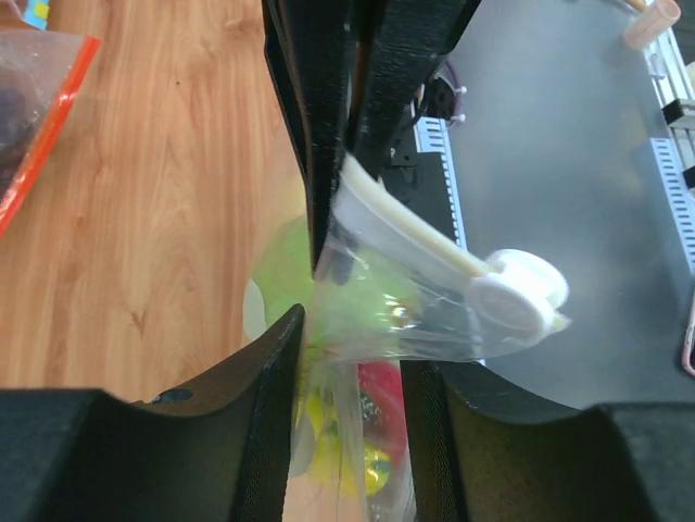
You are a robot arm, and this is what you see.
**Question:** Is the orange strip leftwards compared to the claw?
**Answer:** Yes.

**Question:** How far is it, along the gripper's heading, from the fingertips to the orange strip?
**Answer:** 7.2 in.

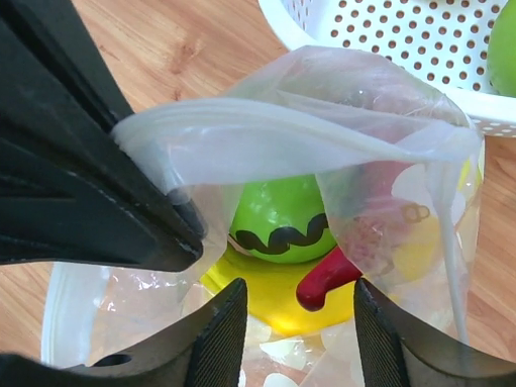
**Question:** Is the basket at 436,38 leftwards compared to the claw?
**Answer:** No.

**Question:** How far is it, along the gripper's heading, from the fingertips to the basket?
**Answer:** 8.1 in.

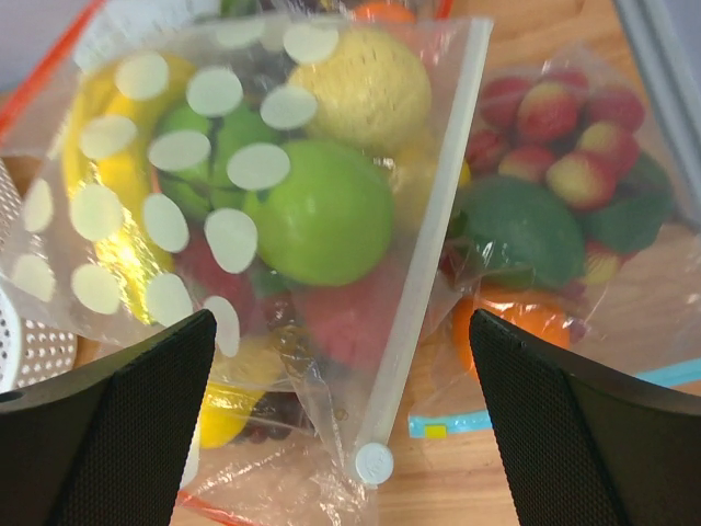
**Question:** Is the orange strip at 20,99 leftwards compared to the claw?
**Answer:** Yes.

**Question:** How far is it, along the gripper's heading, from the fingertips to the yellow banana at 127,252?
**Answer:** 2.4 in.

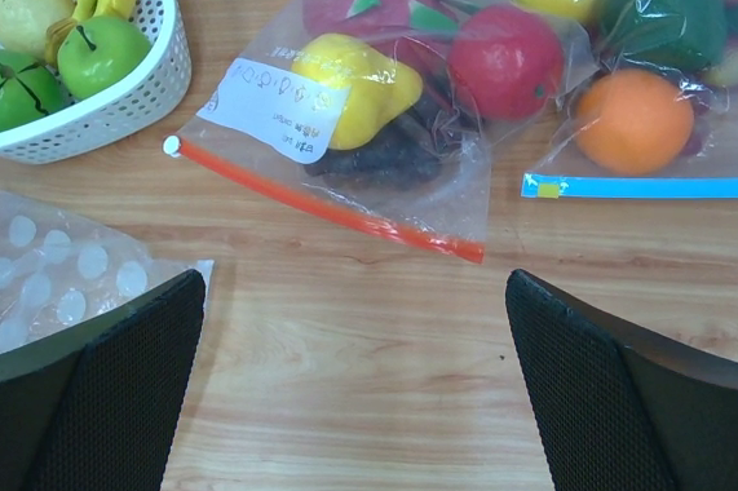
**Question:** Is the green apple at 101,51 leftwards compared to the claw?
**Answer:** Yes.

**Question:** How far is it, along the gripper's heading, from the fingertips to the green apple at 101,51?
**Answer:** 11.1 in.

